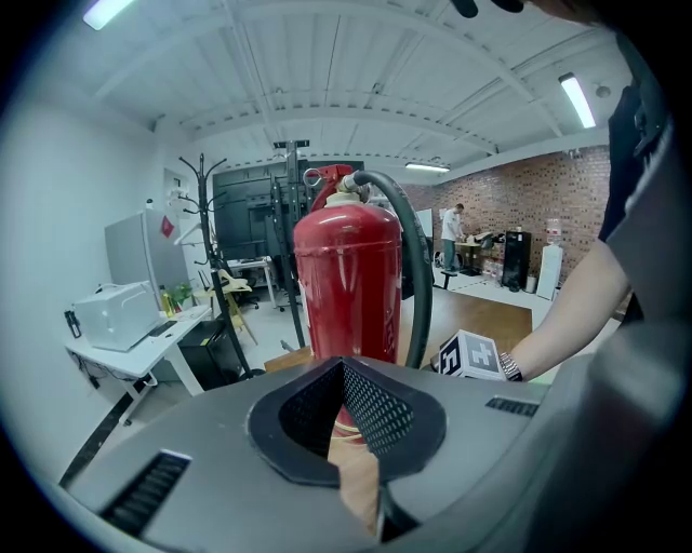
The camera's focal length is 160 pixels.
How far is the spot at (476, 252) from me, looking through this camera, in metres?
approx. 3.061 m
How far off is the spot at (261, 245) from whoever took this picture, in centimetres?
approx. 111.0 cm
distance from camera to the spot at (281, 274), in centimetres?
approx. 229.4 cm
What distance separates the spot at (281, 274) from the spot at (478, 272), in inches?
approx. 158.0 in
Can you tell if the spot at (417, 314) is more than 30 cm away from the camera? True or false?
false
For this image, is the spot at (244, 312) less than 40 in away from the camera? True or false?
false
